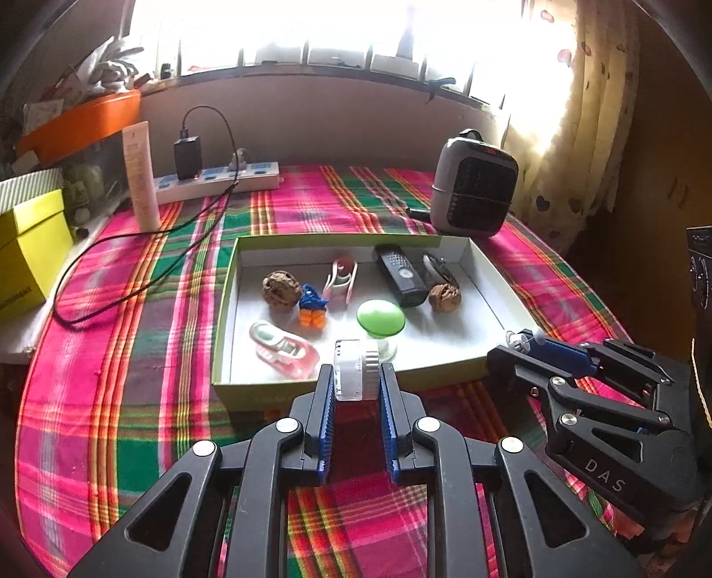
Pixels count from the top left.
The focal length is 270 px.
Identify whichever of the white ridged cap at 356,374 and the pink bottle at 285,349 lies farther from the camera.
the pink bottle
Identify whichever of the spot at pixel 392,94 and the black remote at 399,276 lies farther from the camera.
the spot at pixel 392,94
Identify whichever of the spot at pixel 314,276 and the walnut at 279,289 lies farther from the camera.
the spot at pixel 314,276
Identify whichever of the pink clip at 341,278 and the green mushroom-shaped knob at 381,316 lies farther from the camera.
the pink clip
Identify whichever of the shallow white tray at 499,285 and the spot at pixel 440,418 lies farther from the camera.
the shallow white tray at 499,285
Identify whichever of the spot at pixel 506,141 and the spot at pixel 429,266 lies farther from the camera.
the spot at pixel 506,141
